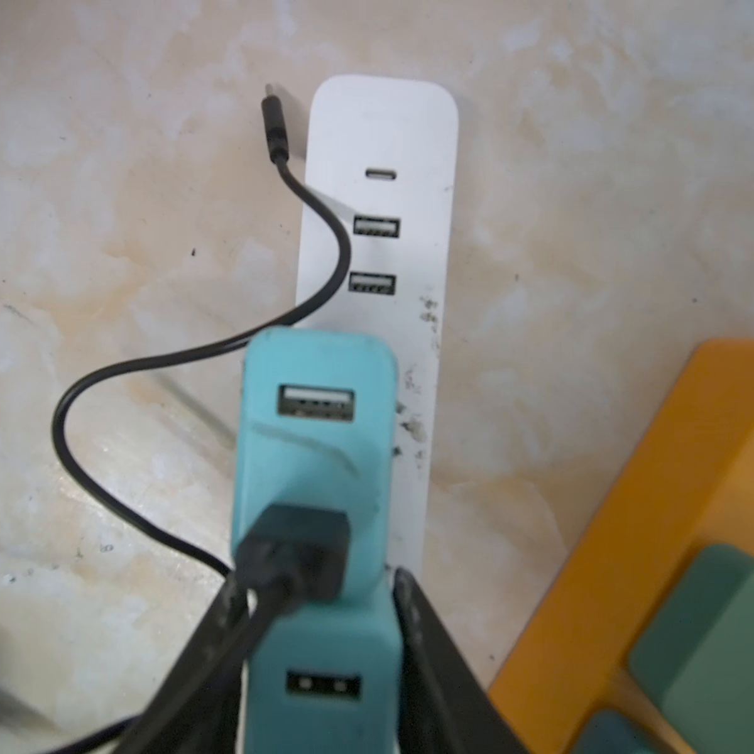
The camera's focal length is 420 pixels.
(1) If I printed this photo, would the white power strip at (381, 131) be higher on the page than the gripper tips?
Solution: Yes.
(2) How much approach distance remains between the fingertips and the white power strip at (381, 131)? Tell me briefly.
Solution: I'd say 3.6 inches.
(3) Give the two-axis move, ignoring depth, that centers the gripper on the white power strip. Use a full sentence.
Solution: 0.8 inches to the right and 3.5 inches up should do it.
